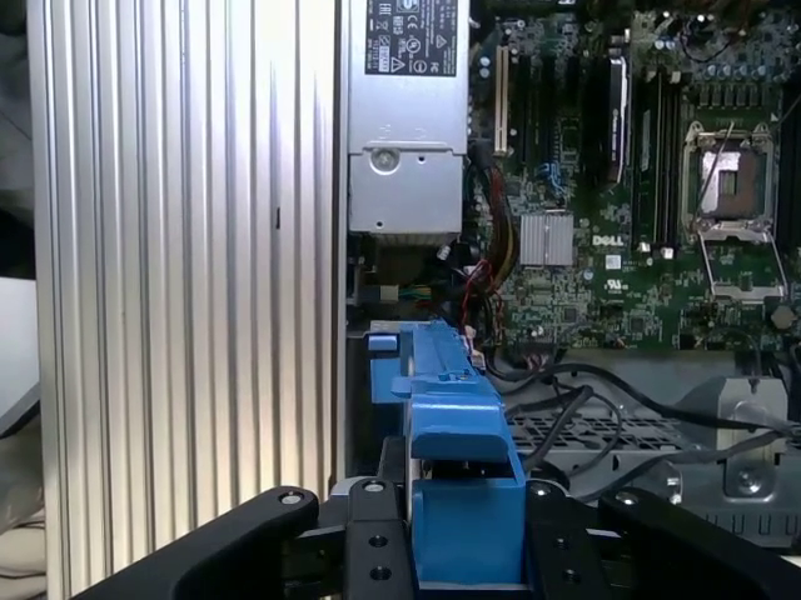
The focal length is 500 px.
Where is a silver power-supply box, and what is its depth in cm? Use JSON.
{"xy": [407, 119], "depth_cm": 27.3}
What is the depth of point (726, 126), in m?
0.418
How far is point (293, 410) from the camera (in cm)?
44.4
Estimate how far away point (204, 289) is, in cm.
44.0
